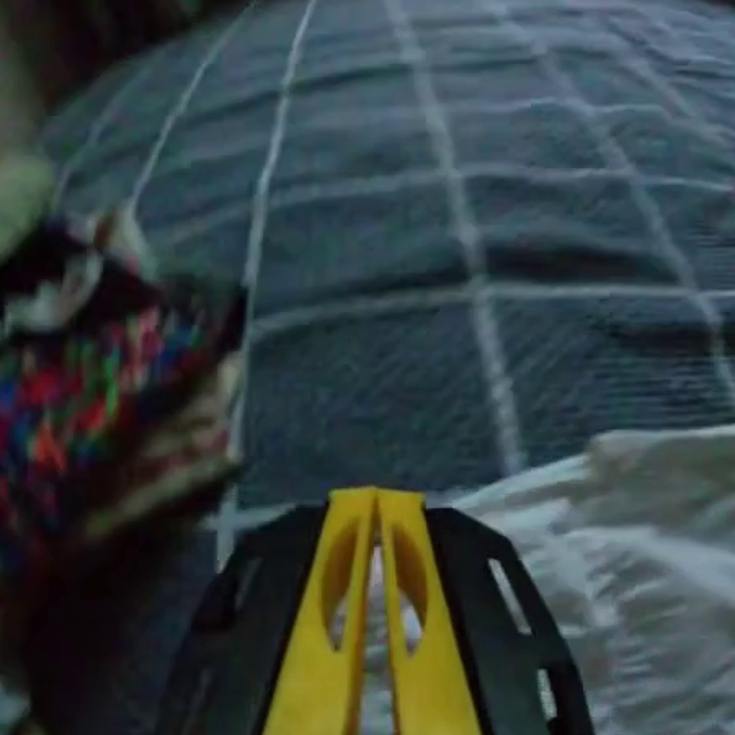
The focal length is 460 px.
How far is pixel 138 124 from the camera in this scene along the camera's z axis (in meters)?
0.84

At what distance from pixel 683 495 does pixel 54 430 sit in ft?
1.43

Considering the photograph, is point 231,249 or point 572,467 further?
point 231,249

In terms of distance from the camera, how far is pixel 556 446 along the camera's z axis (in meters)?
0.33

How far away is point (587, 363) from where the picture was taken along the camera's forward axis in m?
0.37

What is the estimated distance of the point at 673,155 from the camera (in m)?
0.54

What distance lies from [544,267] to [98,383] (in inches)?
15.60

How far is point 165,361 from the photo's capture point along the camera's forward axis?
1.094 feet

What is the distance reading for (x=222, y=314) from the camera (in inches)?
16.56

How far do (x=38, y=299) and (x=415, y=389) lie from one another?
1.133 feet

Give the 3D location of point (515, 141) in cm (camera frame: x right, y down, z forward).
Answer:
(18.3, -29.9, 55.9)

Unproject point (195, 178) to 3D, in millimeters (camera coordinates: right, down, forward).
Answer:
(-243, -283, 634)

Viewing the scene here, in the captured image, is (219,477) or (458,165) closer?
(219,477)

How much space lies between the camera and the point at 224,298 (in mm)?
430

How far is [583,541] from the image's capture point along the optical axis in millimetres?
241

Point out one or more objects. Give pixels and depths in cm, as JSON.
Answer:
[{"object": "dark grid-patterned bedspread", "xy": [505, 188], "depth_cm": 50.1}]

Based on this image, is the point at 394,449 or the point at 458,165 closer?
the point at 394,449

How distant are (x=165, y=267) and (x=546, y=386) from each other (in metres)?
0.37
